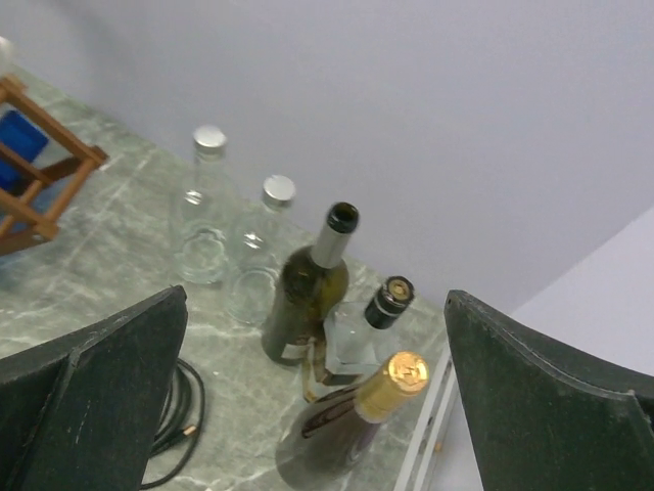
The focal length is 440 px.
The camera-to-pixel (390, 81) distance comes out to 50.1 centimetres.
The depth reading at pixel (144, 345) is 11.7 centimetres.
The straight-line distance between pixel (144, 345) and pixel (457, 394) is 63.7 centimetres.
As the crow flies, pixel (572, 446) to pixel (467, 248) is 56.7 centimetres.
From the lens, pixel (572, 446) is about 7.0 centimetres away.
